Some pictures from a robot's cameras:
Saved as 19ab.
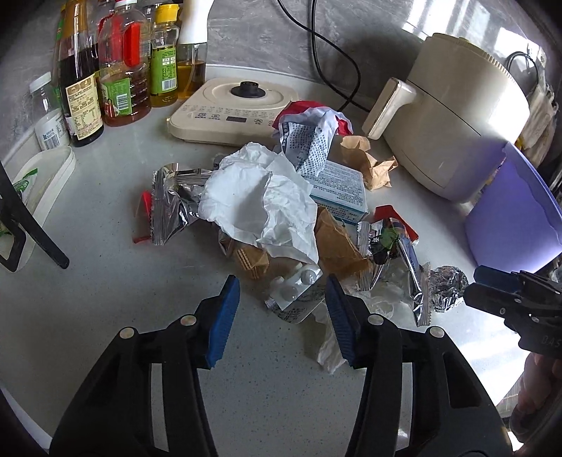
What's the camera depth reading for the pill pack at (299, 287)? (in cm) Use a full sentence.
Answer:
The distance from the camera to the pill pack at (299, 287) is 13.5 centimeters.
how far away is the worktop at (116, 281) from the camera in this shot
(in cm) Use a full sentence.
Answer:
Measured from the camera, the worktop at (116, 281) is 12.4 centimeters away.
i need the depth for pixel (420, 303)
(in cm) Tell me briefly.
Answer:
Pixel (420, 303) sits 13.0 centimeters from the camera.
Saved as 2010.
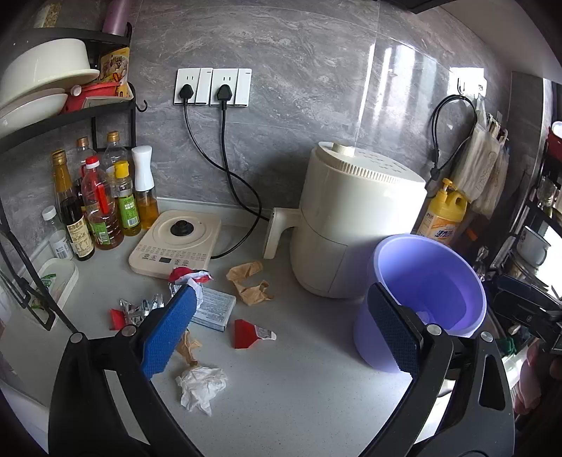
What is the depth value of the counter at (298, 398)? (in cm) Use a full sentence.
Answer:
The estimated depth of the counter at (298, 398) from the camera is 22.9 centimeters.
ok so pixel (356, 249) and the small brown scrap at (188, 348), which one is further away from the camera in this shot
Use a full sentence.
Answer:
Of pixel (356, 249) and the small brown scrap at (188, 348), the more remote from the camera is pixel (356, 249).
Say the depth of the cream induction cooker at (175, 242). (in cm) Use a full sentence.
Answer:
The cream induction cooker at (175, 242) has a depth from the camera of 42.8 centimeters.
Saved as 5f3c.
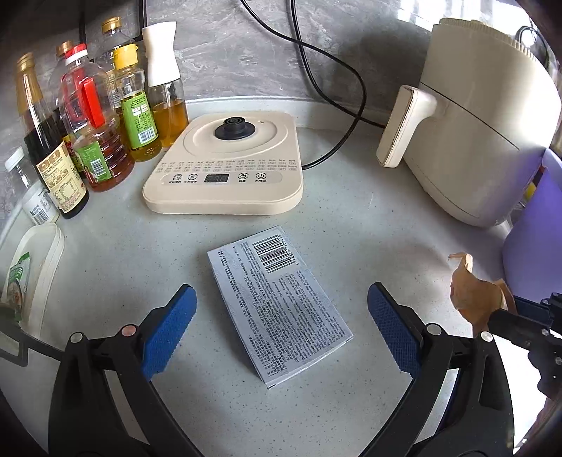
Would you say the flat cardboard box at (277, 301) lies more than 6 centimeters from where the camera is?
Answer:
yes
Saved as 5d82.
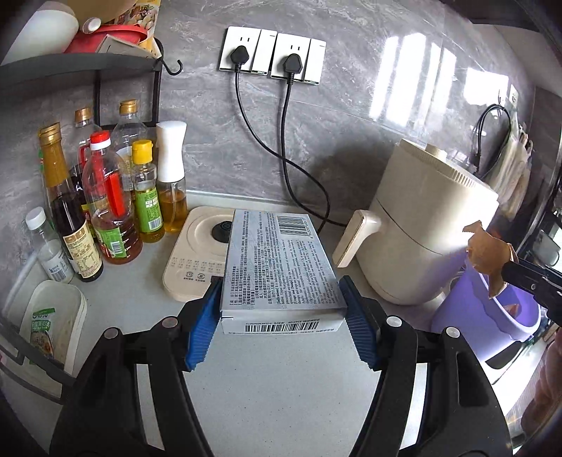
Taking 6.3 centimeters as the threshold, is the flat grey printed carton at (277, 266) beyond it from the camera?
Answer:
yes
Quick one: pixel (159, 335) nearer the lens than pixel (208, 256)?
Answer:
yes
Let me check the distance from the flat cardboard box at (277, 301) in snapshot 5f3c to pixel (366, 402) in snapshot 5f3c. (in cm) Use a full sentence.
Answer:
As the crow flies, the flat cardboard box at (277, 301) in snapshot 5f3c to pixel (366, 402) in snapshot 5f3c is 10.1 centimeters.
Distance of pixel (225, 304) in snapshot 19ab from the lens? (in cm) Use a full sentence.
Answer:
The distance from the camera to pixel (225, 304) in snapshot 19ab is 8.6 centimeters.
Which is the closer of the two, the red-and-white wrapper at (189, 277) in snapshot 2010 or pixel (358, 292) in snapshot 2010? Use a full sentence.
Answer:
Weighing the red-and-white wrapper at (189, 277) in snapshot 2010 against pixel (358, 292) in snapshot 2010 for camera distance, the nearer is the red-and-white wrapper at (189, 277) in snapshot 2010.
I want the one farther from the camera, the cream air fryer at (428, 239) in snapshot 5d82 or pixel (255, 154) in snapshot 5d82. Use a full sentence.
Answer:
Seen from the camera, of the cream air fryer at (428, 239) in snapshot 5d82 and pixel (255, 154) in snapshot 5d82 the further one is pixel (255, 154) in snapshot 5d82.
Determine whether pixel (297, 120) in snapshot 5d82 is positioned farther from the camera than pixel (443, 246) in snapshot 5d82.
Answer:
yes
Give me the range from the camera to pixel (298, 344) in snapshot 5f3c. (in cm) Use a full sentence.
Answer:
The distance from the camera to pixel (298, 344) in snapshot 5f3c is 11.7 centimeters.
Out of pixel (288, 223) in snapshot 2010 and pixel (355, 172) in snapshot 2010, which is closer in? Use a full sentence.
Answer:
Of pixel (288, 223) in snapshot 2010 and pixel (355, 172) in snapshot 2010, the camera is closer to pixel (355, 172) in snapshot 2010.
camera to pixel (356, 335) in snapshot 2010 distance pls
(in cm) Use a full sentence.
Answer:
From where the picture was taken, pixel (356, 335) in snapshot 2010 is about 30.1 centimeters away.
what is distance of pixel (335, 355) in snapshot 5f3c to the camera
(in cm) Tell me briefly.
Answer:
The depth of pixel (335, 355) in snapshot 5f3c is 12.9 centimeters.
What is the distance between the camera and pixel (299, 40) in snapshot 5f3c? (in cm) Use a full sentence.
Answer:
Judging by eye, pixel (299, 40) in snapshot 5f3c is 22.9 centimeters from the camera.
